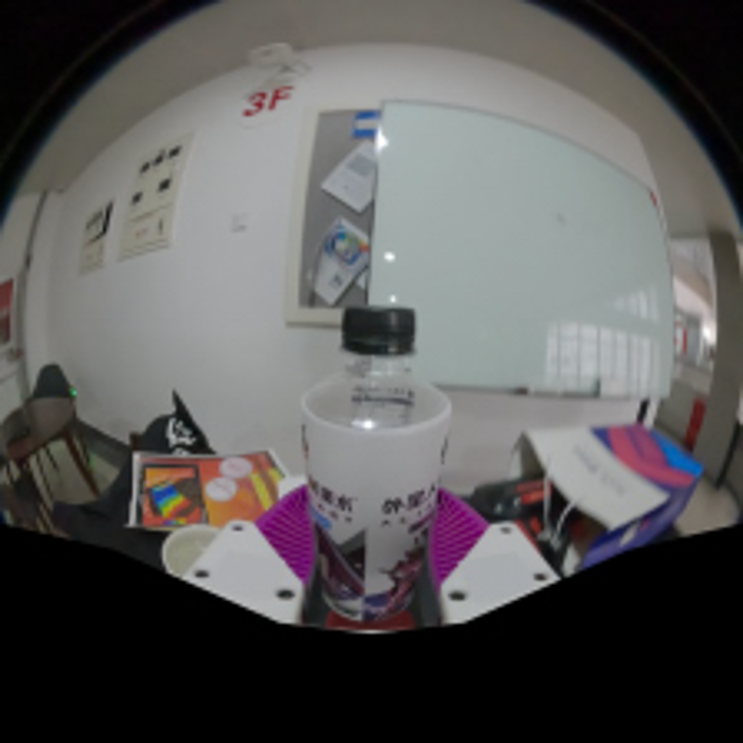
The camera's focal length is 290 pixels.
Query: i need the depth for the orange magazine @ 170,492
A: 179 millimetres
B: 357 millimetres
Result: B
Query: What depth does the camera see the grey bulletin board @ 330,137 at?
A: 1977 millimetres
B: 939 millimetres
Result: B
